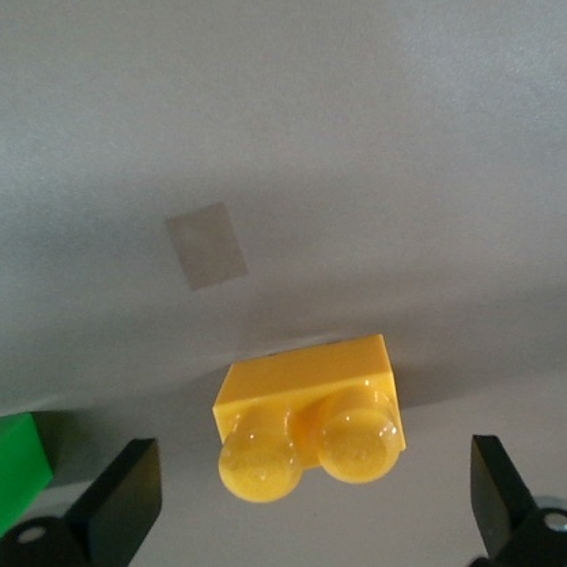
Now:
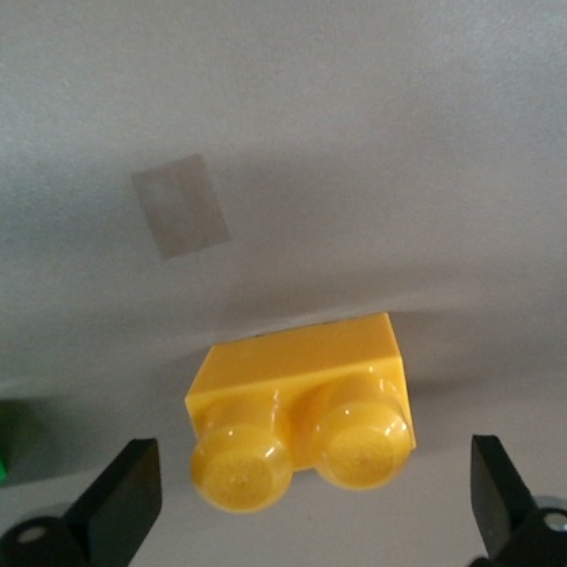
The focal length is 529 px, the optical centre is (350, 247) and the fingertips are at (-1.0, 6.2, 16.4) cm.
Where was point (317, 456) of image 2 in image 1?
[323, 455]
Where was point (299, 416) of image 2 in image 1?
[308, 422]
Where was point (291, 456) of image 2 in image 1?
[302, 455]
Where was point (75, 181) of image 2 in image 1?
[117, 225]
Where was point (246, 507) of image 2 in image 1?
[266, 497]
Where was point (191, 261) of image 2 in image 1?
[214, 292]
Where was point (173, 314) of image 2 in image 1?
[199, 337]
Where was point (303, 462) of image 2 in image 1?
[312, 461]
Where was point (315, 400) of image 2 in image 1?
[320, 408]
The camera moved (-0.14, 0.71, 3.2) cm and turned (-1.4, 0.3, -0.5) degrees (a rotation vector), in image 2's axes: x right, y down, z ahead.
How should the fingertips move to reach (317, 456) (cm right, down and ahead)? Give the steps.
Match in image 1: (323, 455)
Lens distortion: small
Without the rotation = (323, 455) rotated by (1.4, -0.3, 0.5) degrees = (319, 440)
Disparity in y = 440 − 456 = -16 px
Pixels from centre = 440 − 247 = 193 px
Depth = (focal length × move down − pixels from centre × move ahead) ÷ disparity = (529 × 0.71 − 193 × 3.2) ÷ (-16) = (375.59 − 617.6) ÷ (-16) = -242.01 ÷ (-16) = 15.1 cm
Right of the camera = (x − centre x) × depth ÷ focal length = (317 − 350) × 15.1 ÷ 529 = -0.9 cm
Down from the camera = (y − centre y) × depth ÷ focal length = (456 − 247) × 15.1 ÷ 529 = 6.0 cm
From the fingertips = (right, down, depth) − fingertips = (-0.9, 6.0, 15.1) − (-1.0, 6.2, 16.4) = (0.1, -0.2, -1.3) cm
Between the fingers? yes
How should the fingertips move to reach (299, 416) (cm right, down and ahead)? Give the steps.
Match in image 1: (308, 422)
Lens distortion: small
Without the rotation = (308, 422) rotated by (1.4, -0.3, 0.5) degrees = (304, 407)
Disparity in y = 407 − 416 = -9 px, too small to triangulate
Depth ≈ 15.9 cm
Right of the camera = (x − centre x) × depth ÷ focal length = (299 − 350) × 15.9 ÷ 529 = -1.5 cm
Down from the camera = (y − centre y) × depth ÷ focal length = (416 − 247) × 15.9 ÷ 529 = 5.1 cm
From the fingertips = (right, down, depth) − fingertips = (-1.5, 5.1, 15.9) − (-1.0, 6.2, 16.4) = (-0.5, -1.1, -0.5) cm
Between the fingers? maybe
